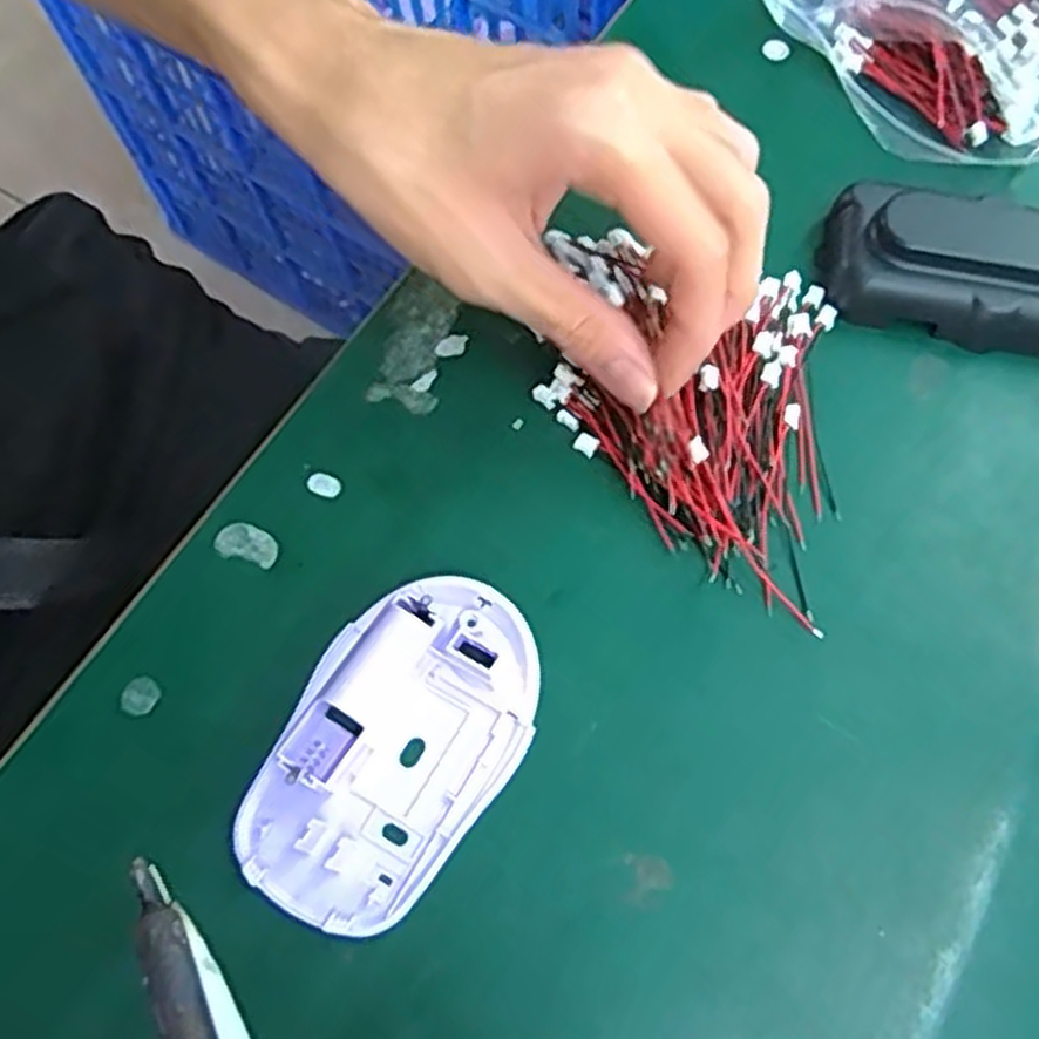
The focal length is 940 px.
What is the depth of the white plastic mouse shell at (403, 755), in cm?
26.0
